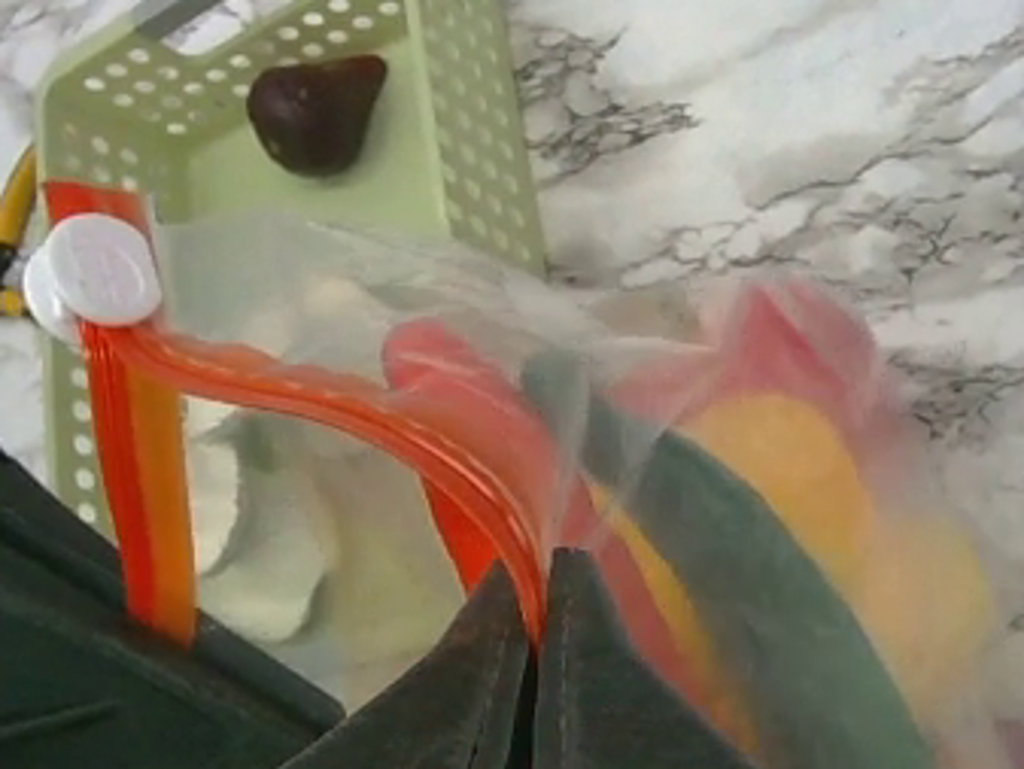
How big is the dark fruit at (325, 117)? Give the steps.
Real size ≈ 5.2 cm
Opposite edges: (252, 128), (373, 111)
Apparent size = √((373 − 252)² + (128 − 111)²) = 122 px
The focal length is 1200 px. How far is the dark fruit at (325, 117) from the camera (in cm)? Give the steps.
Distance = focal length × real size ÷ apparent size = 1200 × 5.2 ÷ 122 = 51.1 cm
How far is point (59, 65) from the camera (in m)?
0.526
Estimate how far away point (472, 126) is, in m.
0.448
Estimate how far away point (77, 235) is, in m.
0.150
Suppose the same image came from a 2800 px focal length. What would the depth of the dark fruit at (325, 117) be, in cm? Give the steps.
Distance = focal length × real size ÷ apparent size = 2800 × 5.2 ÷ 122 = 119.3 cm
